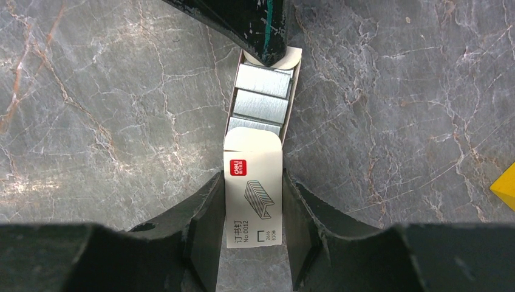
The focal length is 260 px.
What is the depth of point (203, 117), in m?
0.148
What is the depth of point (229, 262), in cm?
16.2
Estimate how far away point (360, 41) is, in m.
0.142
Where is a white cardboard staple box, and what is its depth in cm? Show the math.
Pixel: (252, 146)
Endpoints: (252, 129), (252, 246)
Size in pixels = 246 - 129 = 117 px
Real size ≈ 6.3 cm
Depth = focal length · real size / size in pixels = 260 · 6.3 / 117 = 14.0 cm
